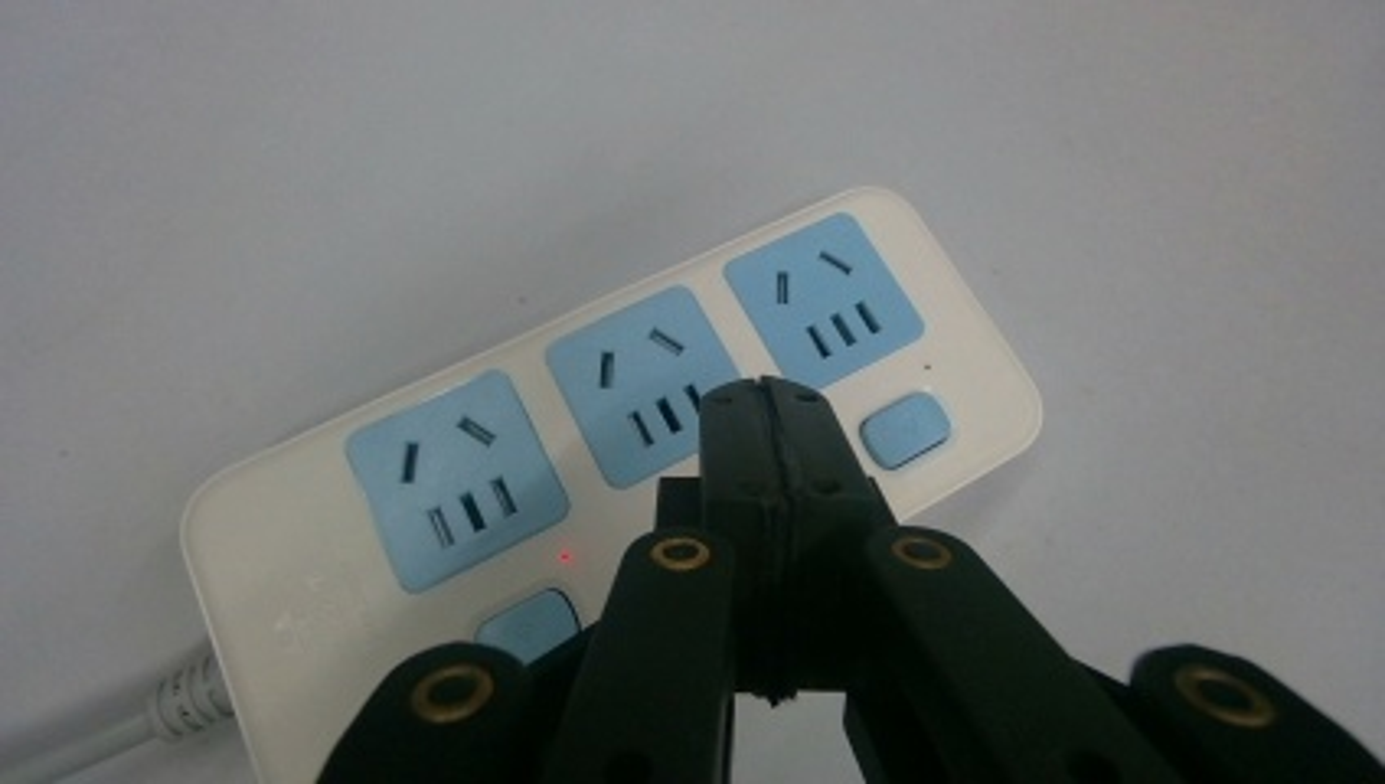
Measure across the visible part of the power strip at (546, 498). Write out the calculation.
Real size ≈ 16.6 cm
Opposite edges: (216, 644), (981, 308)
Size in pixels = √((981 − 216)² + (644 − 308)²) = 836 px
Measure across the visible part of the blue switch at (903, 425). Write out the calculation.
Real size ≈ 1.2 cm
Opposite edges: (892, 403), (919, 456)
Size in pixels = √((919 − 892)² + (456 − 403)²) = 59 px
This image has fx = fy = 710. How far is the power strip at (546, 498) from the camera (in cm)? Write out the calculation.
Depth = focal length × real size ÷ size in pixels = 710 × 16.6 ÷ 836 = 14.1 cm
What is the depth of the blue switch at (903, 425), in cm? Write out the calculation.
Depth = focal length × real size ÷ size in pixels = 710 × 1.2 ÷ 59 = 14.4 cm
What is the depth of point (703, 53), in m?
0.210
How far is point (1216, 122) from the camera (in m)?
0.215
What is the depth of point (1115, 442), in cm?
18.3
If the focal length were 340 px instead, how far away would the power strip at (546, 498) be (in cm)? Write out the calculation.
Depth = focal length × real size ÷ size in pixels = 340 × 16.6 ÷ 836 = 6.8 cm
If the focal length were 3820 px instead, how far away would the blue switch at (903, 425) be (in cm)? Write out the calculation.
Depth = focal length × real size ÷ size in pixels = 3820 × 1.2 ÷ 59 = 77.7 cm
